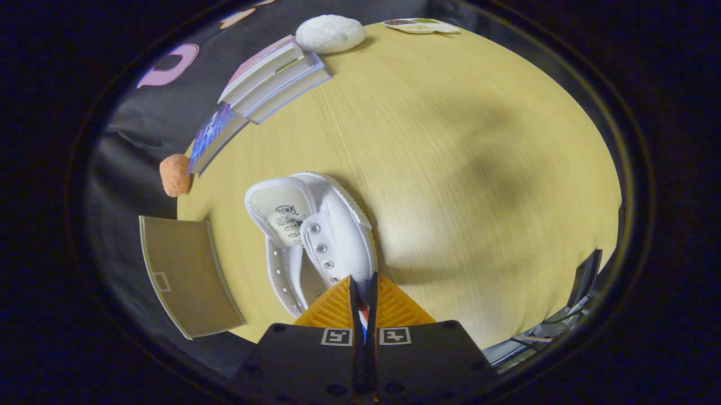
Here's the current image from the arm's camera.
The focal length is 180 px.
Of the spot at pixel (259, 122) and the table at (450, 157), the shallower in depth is the table at (450, 157).
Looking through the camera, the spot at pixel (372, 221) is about 7 in away.
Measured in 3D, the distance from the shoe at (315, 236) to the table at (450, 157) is 6 in.
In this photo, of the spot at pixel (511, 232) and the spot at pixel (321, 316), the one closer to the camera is the spot at pixel (321, 316).
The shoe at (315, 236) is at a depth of 6 in.
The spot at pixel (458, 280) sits 6 in from the camera.
